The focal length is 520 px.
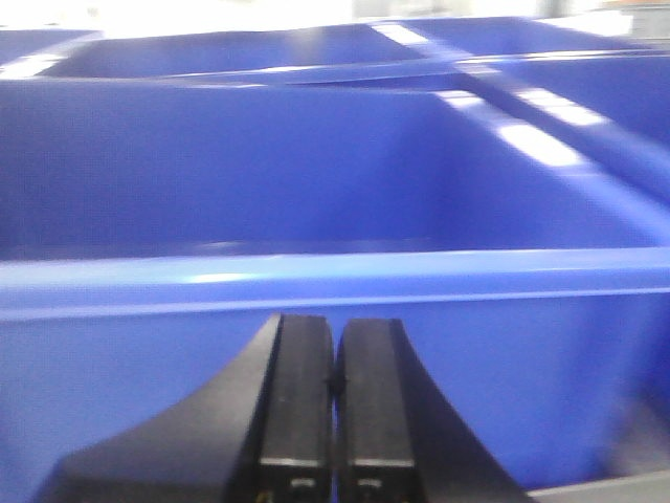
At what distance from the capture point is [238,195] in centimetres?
52.3

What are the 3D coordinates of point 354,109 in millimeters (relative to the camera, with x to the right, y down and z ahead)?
(31, -117, 510)

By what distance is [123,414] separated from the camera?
0.241 m

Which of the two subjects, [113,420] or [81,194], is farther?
[81,194]

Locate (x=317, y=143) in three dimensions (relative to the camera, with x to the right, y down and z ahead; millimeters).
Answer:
(-5, -85, 515)

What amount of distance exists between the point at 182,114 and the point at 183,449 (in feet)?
1.478

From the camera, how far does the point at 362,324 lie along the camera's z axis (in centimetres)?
11.0

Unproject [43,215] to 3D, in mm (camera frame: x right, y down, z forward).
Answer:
(-271, -13, 505)

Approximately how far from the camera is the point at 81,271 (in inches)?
7.93

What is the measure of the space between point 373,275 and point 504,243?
232mm

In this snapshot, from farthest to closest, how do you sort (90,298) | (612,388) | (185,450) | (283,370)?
(612,388) > (90,298) > (283,370) > (185,450)

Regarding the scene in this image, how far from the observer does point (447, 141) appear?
19.58 inches

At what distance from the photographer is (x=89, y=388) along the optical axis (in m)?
0.225

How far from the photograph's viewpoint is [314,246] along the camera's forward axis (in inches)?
21.15

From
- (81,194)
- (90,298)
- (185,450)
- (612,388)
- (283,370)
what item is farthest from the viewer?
(81,194)

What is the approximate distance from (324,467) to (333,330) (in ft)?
0.428

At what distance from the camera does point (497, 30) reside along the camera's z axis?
905mm

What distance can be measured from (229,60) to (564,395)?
692 millimetres

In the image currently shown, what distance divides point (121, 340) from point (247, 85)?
1.112 feet

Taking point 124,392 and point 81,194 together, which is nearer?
point 124,392

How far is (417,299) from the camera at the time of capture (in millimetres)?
214

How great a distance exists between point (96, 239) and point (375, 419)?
0.492 metres
